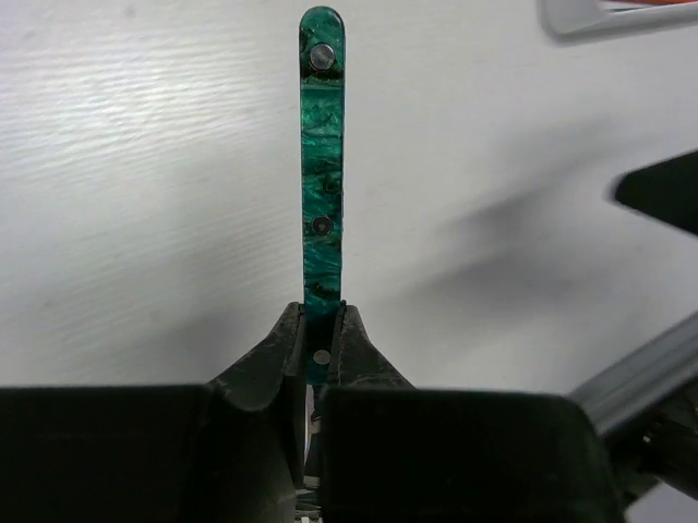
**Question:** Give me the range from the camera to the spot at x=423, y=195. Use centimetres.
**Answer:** I'd say 29.1 cm.

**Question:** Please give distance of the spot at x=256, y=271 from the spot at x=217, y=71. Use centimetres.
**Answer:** The distance is about 10.9 cm.

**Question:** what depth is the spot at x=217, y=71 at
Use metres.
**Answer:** About 0.222 m.

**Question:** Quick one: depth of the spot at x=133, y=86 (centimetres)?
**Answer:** Roughly 20.6 cm from the viewpoint.

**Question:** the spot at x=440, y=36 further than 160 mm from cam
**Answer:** yes

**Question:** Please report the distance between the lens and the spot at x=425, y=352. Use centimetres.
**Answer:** About 31.3 cm from the camera.

